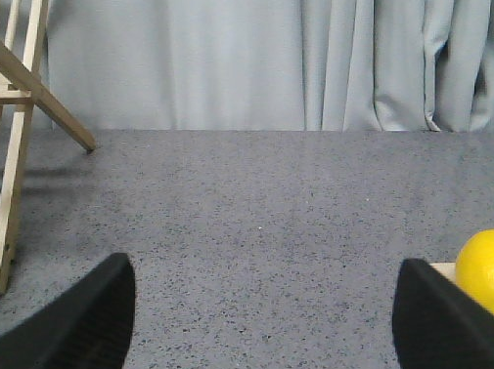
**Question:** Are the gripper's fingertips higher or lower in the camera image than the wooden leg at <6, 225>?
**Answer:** lower

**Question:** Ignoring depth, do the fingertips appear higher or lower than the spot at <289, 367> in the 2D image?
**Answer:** higher

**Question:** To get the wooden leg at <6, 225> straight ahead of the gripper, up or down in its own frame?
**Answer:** down

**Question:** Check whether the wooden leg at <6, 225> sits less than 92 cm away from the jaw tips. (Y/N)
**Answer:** Y

